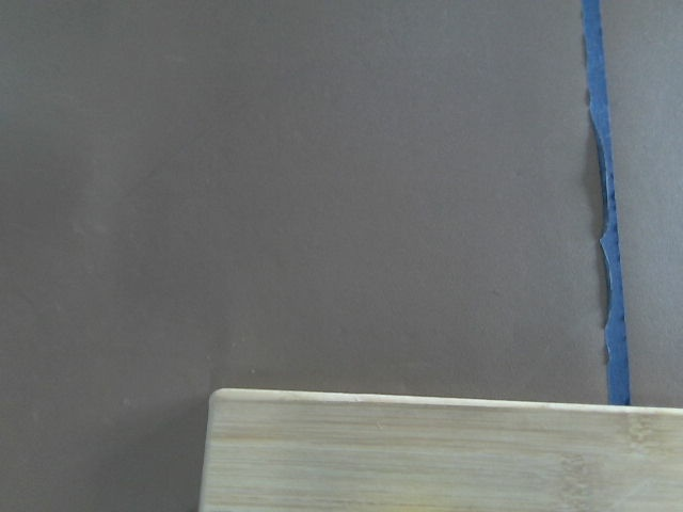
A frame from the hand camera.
**Determine the additional camera distance of the spot at pixel (122, 74) over the spot at pixel (54, 436). [m] No need to be exact.**
0.04 m

**How far is the spot at pixel (316, 207) from the spot at pixel (224, 84) (m)? No need to be exact.**
0.08 m

**Between the spot at pixel (442, 414) and the spot at pixel (224, 84), what's closest to the camera?**
The spot at pixel (442, 414)

